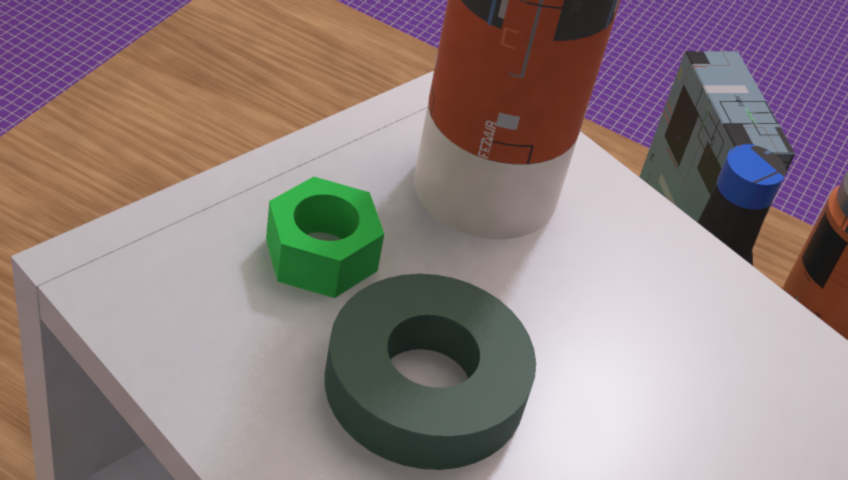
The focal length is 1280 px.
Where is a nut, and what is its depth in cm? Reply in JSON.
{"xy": [328, 217], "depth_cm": 48.8}
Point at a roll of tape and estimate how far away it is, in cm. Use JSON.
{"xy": [411, 408], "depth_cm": 41.7}
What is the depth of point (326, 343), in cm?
45.6
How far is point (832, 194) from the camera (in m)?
0.800
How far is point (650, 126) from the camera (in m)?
2.398
